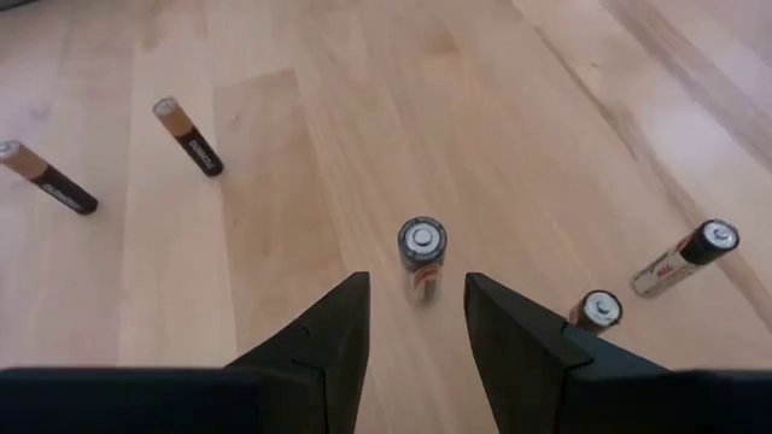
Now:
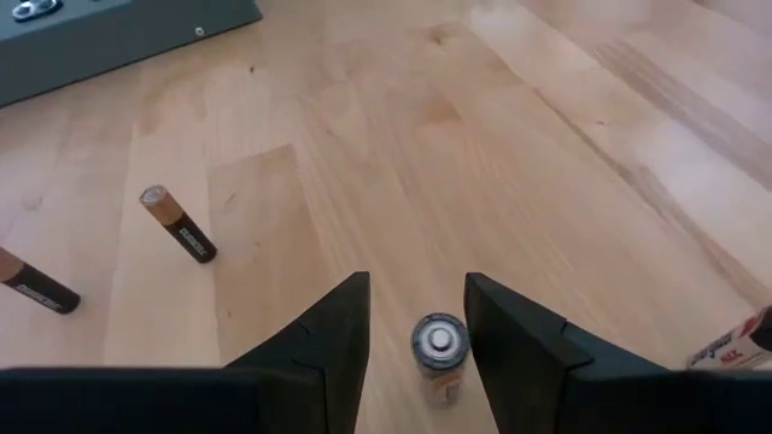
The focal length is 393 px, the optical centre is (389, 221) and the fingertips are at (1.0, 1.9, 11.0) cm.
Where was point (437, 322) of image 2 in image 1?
[421, 224]
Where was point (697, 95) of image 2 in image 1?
[691, 44]
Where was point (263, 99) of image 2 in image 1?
[265, 19]
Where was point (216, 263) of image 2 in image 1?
[223, 177]
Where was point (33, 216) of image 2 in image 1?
[42, 123]
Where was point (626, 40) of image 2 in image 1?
out of view
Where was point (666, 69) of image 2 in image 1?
[666, 16]
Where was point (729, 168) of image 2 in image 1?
[705, 117]
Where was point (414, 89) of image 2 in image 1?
[417, 19]
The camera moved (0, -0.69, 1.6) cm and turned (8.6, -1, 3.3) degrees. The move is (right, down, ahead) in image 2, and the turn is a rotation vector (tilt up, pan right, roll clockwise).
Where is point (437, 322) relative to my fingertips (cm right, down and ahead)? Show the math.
In image 1: (421, 224)
Lens distortion: small
Without the rotation = (421, 224) rotated by (-8.6, 1, -3.3) degrees = (430, 281)
Shift in y = 281 − 322 = -41 px
Pixels from centre = 281 − 221 = 60 px
Depth = (focal length × move down − pixels from centre × move ahead) / shift = (393 × (-0.69) − 60 × 1.6) / (-41) = (-271.17 − 96) / (-41) = -367.17 / (-41) = 9.0 cm
Right of the camera = (x − centre x) × depth / focal length = (437 − 389) × 9.0 / 393 = 1.1 cm
Down from the camera = (y − centre y) × depth / focal length = (322 − 221) × 9.0 / 393 = 2.3 cm
From the fingertips = (right, down, depth) − fingertips = (1.1, 2.3, 9.0) − (1.0, 1.9, 11.0) = (0.1, 0.4, -2.0) cm
Between the fingers? yes
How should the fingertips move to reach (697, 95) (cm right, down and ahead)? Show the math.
In image 1: (691, 44)
Lens distortion: small, but the point shifts too little to triangulate reliably
Depth by eye ≈ 20.2 cm
Right of the camera ≈ 16.1 cm
Down from the camera ≈ -6.6 cm
From the fingertips = (right, down, depth) − fingertips = (16.1, -6.6, 20.2) − (1.0, 1.9, 11.0) = (15.1, -8.5, 9.2) cm
Between the fingers? no
